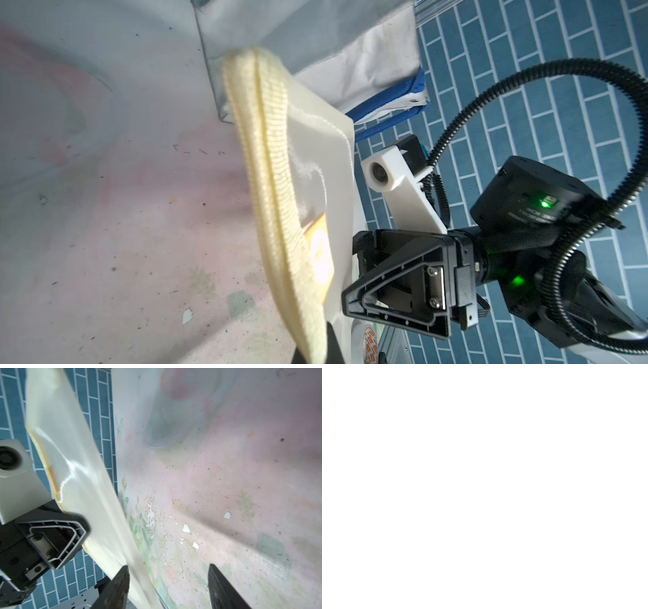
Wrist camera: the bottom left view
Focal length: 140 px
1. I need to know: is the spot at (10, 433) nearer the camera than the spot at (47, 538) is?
no
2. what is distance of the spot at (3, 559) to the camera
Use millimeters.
119 millimetres
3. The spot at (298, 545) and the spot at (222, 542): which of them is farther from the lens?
the spot at (222, 542)
